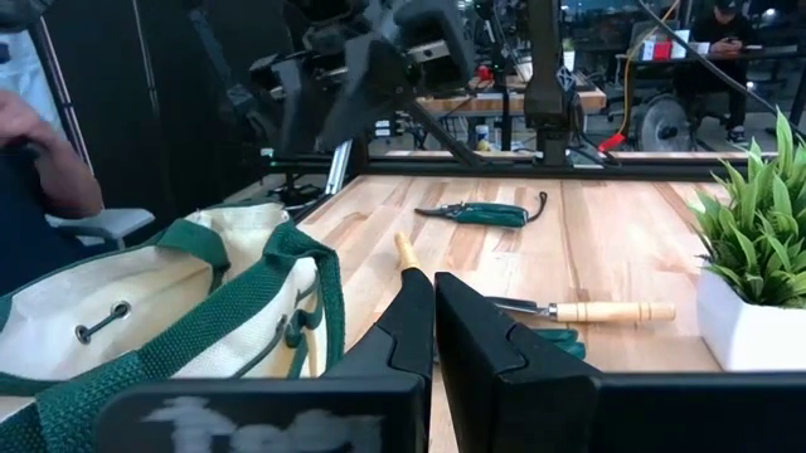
How far is the handle at pixel (586, 312) laterally from where the fingertips are? (in cm) Round it. Reply in plain English.
I need to move sideways to line up with the handle at pixel (586, 312), and the move is 15 centimetres to the right.
From fingertips to the plant pot at pixel (753, 335), what's the distance? (in cm) Round it. Reply in plain English.
From the end effector fingertips to the plant pot at pixel (753, 335) it is 27 centimetres.
What is the depth gap between the gripper fingertips and the handle at pixel (586, 312), along the approach direction only? (in cm) Round it. Reply in plain English.
Ignoring sideways offset, the handle at pixel (586, 312) is ahead of the fingertips along the gripper's axis by 21 centimetres.
